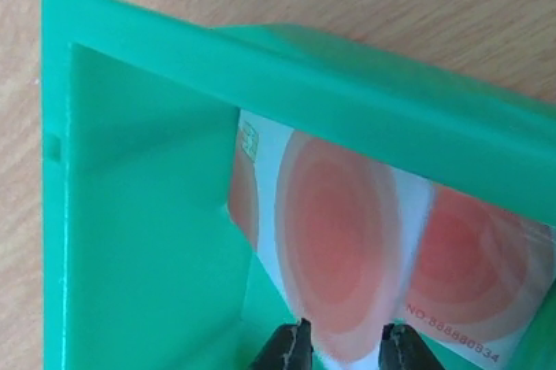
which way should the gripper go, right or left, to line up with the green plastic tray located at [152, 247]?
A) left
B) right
A
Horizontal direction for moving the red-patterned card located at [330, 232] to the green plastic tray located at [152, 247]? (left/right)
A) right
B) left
B
